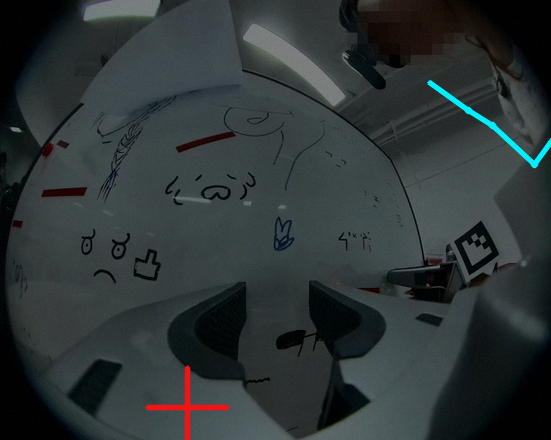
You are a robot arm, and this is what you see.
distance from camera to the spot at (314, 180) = 19.3 cm
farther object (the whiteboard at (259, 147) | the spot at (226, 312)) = The whiteboard at (259, 147)
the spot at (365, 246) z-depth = 19.5 cm
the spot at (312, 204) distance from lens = 17.3 cm
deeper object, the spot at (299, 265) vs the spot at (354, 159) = The spot at (354, 159)
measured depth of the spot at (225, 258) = 10.9 cm
